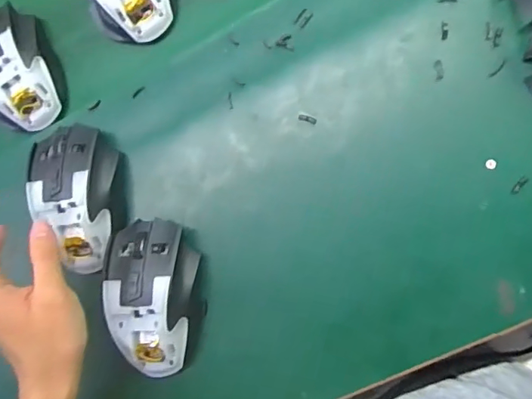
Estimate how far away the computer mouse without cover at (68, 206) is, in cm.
41.0
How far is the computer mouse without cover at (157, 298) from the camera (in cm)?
38.9
